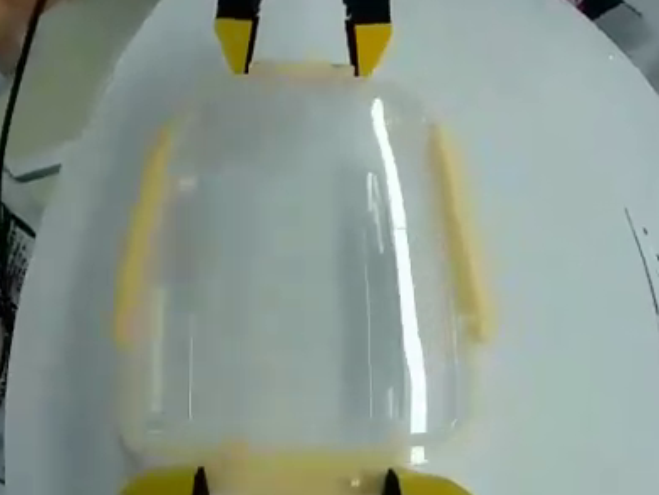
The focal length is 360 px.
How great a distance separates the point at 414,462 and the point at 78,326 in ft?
0.72

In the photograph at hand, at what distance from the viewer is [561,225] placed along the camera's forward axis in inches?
10.42

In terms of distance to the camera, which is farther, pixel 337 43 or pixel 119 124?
pixel 337 43

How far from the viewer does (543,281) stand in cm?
23.4

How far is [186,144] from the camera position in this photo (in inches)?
10.05

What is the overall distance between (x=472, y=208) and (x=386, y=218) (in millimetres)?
72

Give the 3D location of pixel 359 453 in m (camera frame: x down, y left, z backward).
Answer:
(0.109, -0.018, -0.167)

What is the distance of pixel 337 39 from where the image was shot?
351mm

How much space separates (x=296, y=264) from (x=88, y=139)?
0.739ft

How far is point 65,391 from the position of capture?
0.526ft

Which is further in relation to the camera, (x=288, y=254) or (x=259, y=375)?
(x=288, y=254)

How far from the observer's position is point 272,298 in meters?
0.21

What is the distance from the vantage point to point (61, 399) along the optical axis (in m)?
0.16

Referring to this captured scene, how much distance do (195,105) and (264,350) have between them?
0.22 m

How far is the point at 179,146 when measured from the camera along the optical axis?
254 mm

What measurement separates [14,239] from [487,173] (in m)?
0.44

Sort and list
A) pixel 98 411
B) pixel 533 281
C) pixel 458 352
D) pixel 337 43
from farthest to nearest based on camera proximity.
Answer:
pixel 337 43, pixel 533 281, pixel 458 352, pixel 98 411

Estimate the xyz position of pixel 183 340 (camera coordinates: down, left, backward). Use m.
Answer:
(0.051, 0.084, -0.187)

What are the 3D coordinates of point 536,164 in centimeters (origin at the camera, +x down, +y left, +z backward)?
(-8.8, -19.7, -29.5)

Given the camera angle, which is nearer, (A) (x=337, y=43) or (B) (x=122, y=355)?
(B) (x=122, y=355)

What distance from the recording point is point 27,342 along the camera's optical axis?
0.559ft

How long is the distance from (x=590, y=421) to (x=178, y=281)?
30.5cm

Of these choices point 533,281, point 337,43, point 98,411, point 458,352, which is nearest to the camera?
point 98,411
